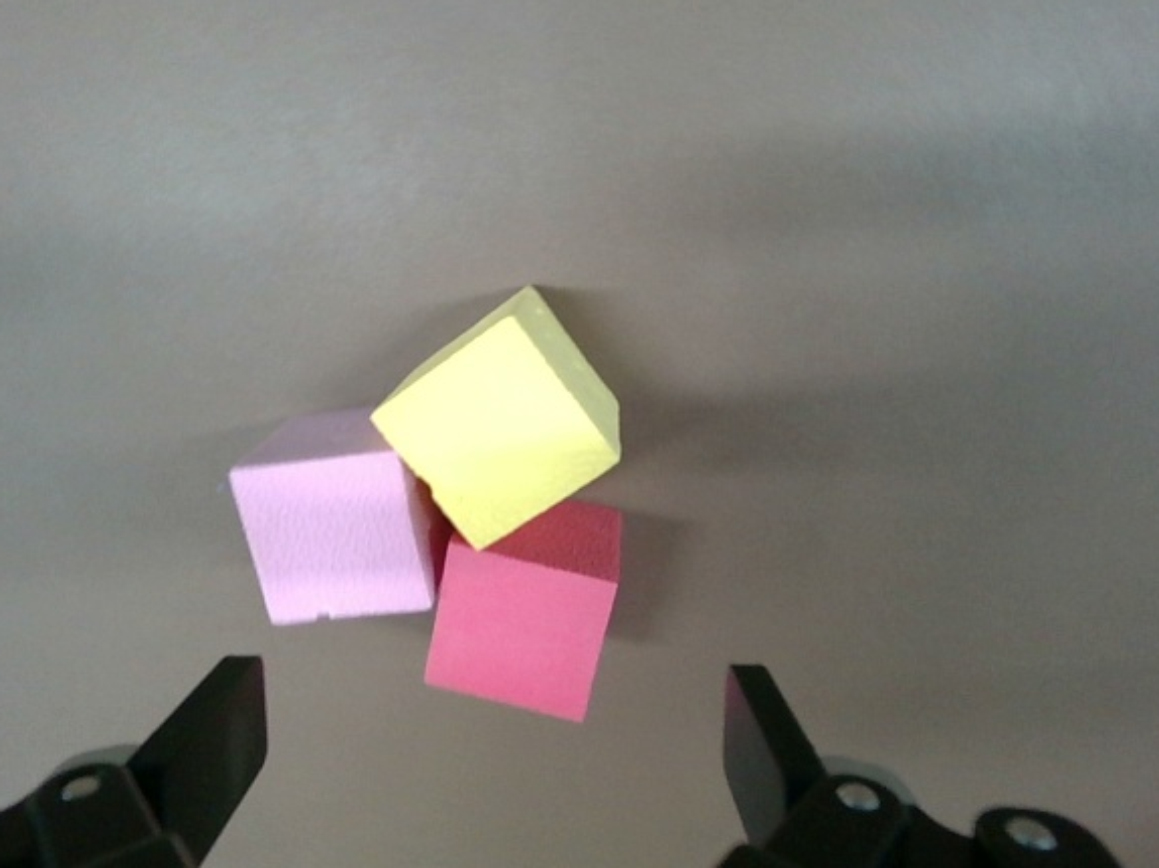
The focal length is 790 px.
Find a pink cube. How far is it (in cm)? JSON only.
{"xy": [523, 612], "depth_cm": 27.5}
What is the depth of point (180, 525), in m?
0.34
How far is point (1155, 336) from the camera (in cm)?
29.0
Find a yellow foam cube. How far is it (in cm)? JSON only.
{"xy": [505, 420], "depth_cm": 25.2}
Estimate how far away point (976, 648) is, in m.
0.33
